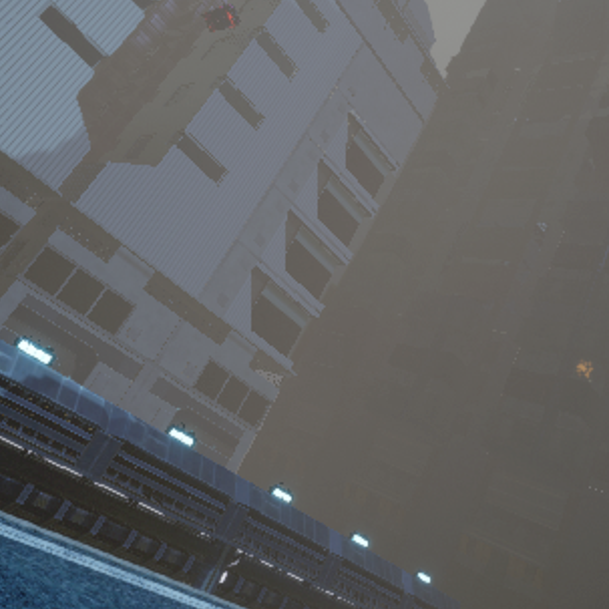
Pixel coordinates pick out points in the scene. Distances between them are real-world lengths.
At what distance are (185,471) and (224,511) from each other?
7.60 feet

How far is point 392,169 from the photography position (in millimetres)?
65822

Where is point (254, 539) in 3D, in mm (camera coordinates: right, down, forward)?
(-1719, 8500, 25731)

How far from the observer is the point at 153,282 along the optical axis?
174 feet

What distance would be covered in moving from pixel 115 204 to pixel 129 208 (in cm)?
109

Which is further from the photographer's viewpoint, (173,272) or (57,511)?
(173,272)

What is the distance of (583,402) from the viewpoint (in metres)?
45.6

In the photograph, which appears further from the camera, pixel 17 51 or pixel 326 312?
pixel 326 312

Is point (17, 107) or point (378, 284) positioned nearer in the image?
point (17, 107)

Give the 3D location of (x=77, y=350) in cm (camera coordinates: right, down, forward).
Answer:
(-1544, 280, 4701)

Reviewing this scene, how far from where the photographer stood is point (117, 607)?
7.73 meters

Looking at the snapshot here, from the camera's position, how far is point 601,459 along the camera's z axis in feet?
151

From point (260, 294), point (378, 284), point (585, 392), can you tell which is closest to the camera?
point (585, 392)

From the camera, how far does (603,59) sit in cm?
6680

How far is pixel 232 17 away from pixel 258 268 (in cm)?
2084

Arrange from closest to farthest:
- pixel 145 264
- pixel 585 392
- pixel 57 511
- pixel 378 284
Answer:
1. pixel 57 511
2. pixel 585 392
3. pixel 145 264
4. pixel 378 284

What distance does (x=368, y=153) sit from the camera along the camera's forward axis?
6332 centimetres

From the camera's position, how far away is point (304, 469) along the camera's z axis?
61.7m

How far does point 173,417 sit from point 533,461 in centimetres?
2700

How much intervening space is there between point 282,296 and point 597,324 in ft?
87.3

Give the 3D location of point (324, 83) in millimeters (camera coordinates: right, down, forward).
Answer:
(1921, -20732, 57701)

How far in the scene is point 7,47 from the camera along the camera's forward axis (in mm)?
40856

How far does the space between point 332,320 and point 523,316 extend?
64.2ft
